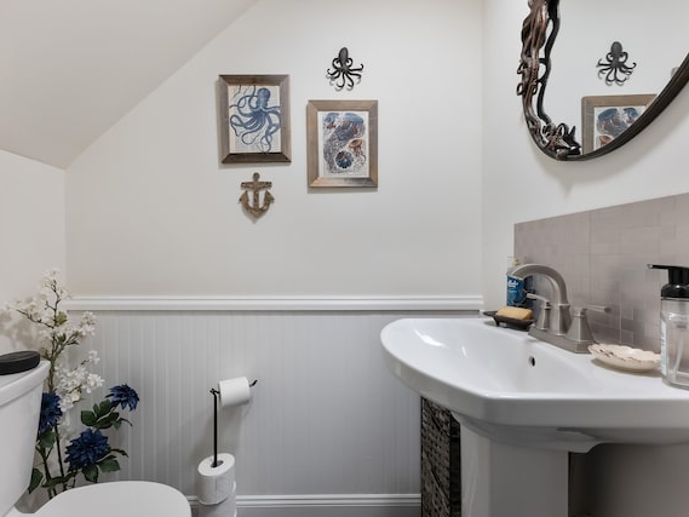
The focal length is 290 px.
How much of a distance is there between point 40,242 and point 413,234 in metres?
1.46

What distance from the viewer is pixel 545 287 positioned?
2.81 feet

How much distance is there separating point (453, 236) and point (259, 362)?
950 millimetres

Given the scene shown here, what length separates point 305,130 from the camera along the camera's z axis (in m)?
1.18

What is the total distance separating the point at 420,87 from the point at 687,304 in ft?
3.57

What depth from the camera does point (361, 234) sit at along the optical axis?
1207 mm

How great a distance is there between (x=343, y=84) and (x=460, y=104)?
49 cm

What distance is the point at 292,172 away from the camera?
46.7 inches

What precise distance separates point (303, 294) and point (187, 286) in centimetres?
49

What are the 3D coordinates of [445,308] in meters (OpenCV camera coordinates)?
(0.40, 0.20, 1.19)

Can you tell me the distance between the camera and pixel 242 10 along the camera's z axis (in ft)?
3.79

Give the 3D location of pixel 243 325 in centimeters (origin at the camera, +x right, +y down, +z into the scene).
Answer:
(-41, 27, 117)

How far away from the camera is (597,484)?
0.67 meters

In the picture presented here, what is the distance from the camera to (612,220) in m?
0.67

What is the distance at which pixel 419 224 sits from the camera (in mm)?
1220

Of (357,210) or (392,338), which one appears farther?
(357,210)

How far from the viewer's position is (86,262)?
1.17 meters

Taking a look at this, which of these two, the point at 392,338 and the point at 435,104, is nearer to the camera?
the point at 392,338

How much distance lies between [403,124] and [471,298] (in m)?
0.77

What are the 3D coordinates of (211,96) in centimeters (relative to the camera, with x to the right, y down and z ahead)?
(-55, -67, 118)

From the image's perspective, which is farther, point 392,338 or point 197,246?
point 197,246
